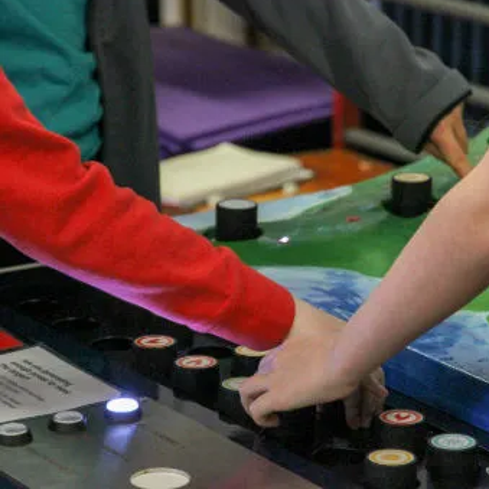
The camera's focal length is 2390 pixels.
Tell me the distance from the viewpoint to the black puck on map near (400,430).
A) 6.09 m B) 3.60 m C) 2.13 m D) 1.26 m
C
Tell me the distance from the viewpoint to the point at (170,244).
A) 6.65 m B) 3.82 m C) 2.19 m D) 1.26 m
C
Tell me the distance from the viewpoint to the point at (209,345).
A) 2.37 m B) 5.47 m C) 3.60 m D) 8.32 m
A
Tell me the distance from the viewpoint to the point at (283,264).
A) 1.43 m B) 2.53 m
B
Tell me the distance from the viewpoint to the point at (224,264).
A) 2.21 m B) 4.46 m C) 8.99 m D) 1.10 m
A
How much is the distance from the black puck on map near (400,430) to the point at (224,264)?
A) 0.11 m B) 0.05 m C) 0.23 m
C
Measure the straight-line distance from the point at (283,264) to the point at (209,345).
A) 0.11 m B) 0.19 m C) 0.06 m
B
